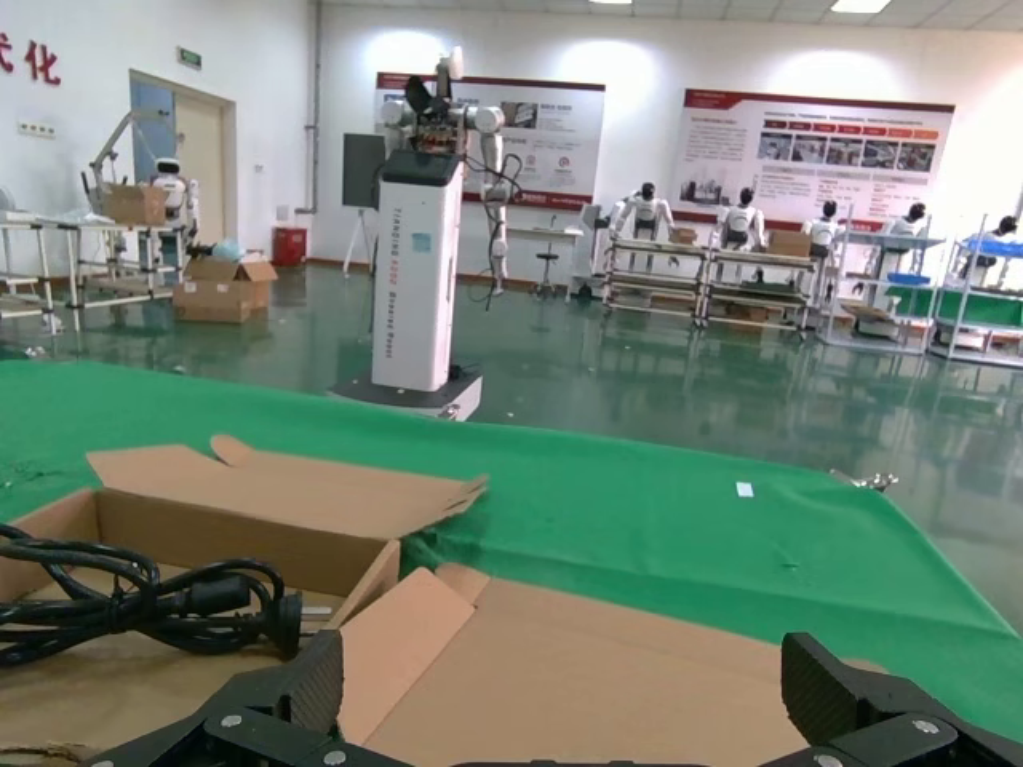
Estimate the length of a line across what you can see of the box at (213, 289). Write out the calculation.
Real size ≈ 71.1 cm
Edges: (175, 287), (269, 293)
Apparent size = √((269 − 175)² + (293 − 287)²) = 94 px
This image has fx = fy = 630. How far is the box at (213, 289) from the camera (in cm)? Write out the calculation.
Distance = focal length × real size ÷ apparent size = 630 × 71.1 ÷ 94 = 476.5 cm
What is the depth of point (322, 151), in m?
6.986
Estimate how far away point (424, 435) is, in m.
0.790
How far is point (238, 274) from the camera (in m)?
4.929
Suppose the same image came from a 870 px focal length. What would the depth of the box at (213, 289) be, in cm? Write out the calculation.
Distance = focal length × real size ÷ apparent size = 870 × 71.1 ÷ 94 = 658.1 cm
